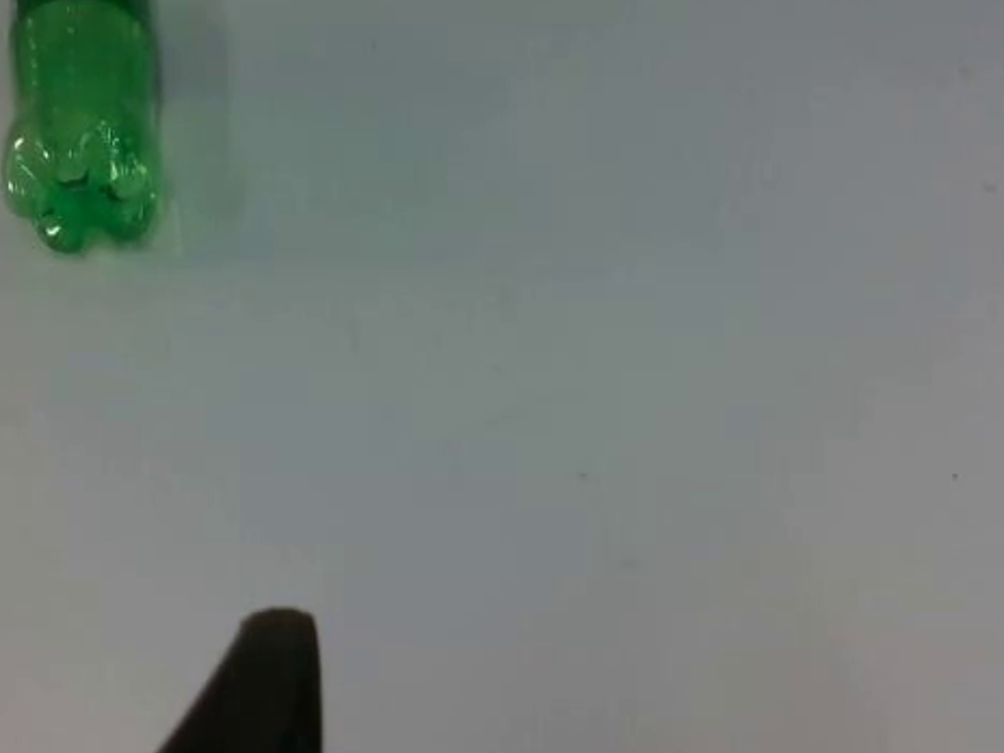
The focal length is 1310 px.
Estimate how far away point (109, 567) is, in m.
0.45
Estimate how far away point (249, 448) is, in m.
0.48
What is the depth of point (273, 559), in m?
0.45
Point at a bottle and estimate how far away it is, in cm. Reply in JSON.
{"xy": [83, 165], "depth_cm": 51.4}
